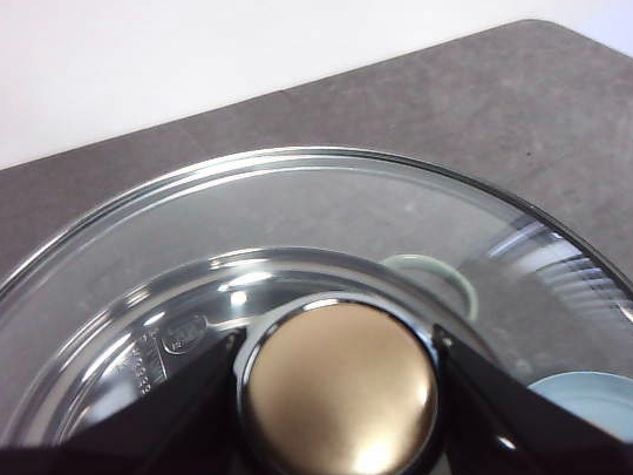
### From where this photo was taken, how far away is point <506, 73> in inches? Roughly is fine. Leave out the unit.
31

### Looking at this photo, what's the depth of point <435, 106> in inches? Roughly is fine. Leave out the unit.
28

### Which is farther out, point <598, 15> or point <314, 122>?
point <598, 15>

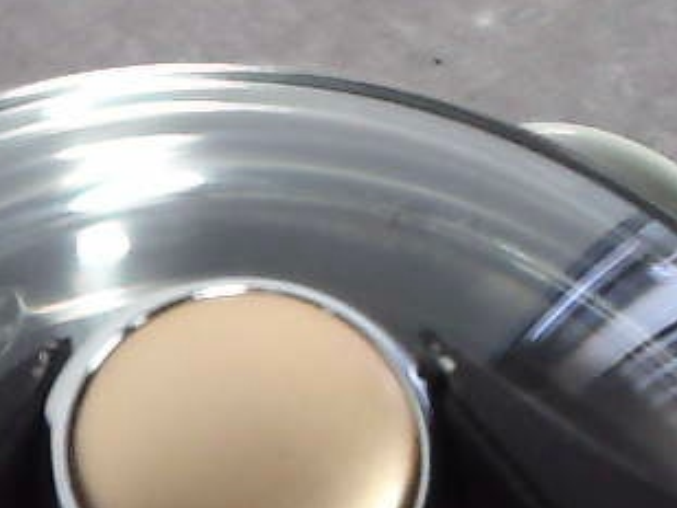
### From where this photo was taken, how far away is point <198, 506> in inches? Roughly is fine. Leave out the unit.
4

### Looking at this photo, what's the depth of point <375, 47> in inches? Roughly is fine. Leave out the unit.
18

### Which is farther out, point <62, 25> or point <465, 347>?
point <62, 25>

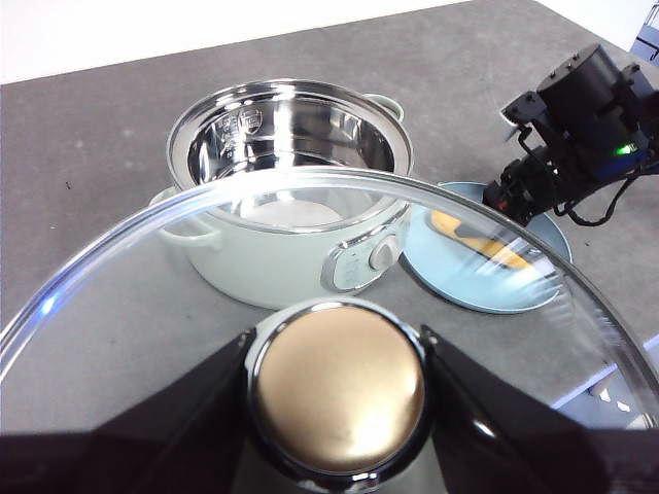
### From where this photo was taken, how far away is point <625, 357> in inches? Roughly is fine. Leave out the unit.
6

### Looking at this photo, what's the depth of point <67, 219> in inches? Roughly is fine. Leave out the unit.
22

### Which is farther out, point <581, 19> or point <176, 266>?
point <581, 19>

